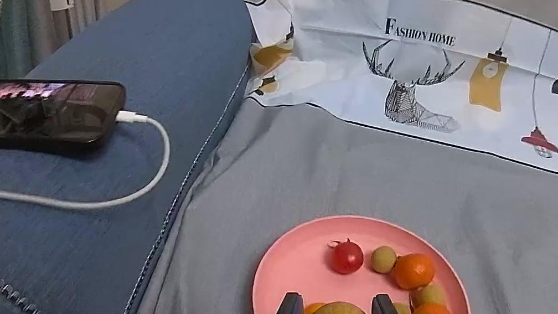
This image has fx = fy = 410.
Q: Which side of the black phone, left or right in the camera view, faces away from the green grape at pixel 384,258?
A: left
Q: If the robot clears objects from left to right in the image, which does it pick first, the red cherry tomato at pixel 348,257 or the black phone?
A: the black phone
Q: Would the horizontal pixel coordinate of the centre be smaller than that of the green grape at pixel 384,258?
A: yes
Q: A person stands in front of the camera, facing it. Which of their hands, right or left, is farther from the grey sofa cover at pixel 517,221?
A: right
